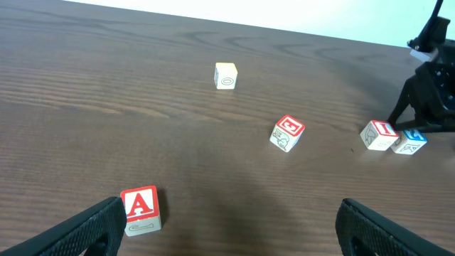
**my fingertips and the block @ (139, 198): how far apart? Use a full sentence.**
The block @ (139, 198) sits 5.2 in from the gripper's fingertips.

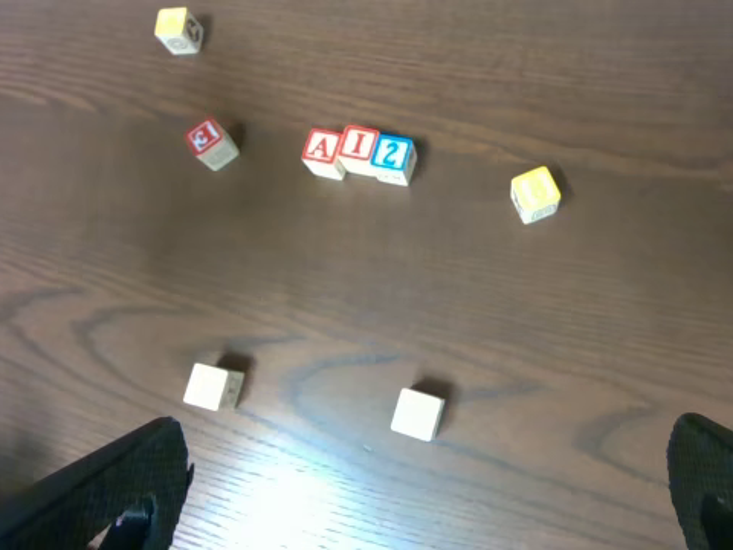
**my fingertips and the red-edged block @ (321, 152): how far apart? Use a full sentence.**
The red-edged block @ (321, 152) sits 14.3 in from the gripper's fingertips.

